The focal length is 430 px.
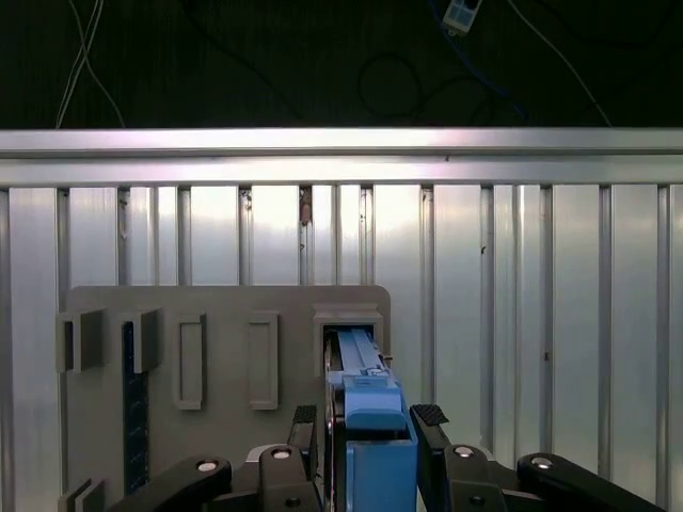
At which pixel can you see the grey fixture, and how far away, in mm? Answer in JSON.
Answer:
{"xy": [225, 321], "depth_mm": 270}

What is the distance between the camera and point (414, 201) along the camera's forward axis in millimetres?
281

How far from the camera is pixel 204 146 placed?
27.8 cm

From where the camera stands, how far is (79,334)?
0.248 m

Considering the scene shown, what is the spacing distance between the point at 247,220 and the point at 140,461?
0.166 meters

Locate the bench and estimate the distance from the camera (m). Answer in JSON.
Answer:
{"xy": [534, 321], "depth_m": 0.282}

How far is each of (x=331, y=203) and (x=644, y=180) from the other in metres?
0.210

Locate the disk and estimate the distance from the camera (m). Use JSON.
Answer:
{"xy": [376, 453], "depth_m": 0.120}

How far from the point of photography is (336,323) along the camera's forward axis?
23.5cm

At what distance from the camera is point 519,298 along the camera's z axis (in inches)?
11.16

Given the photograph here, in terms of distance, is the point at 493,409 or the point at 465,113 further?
the point at 465,113

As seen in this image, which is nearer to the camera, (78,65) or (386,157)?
(386,157)

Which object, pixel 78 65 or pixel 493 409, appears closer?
pixel 493 409

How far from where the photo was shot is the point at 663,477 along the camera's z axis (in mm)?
283

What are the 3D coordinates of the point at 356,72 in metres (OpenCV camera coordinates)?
(0.047, -0.491, 1.098)

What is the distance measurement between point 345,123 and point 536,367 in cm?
93.3

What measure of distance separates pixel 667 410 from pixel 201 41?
3.955ft

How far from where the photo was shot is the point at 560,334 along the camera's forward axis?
28.2 cm

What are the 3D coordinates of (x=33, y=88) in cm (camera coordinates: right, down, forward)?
(-80.0, -45.3, 109.7)

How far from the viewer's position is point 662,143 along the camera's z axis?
0.278 meters
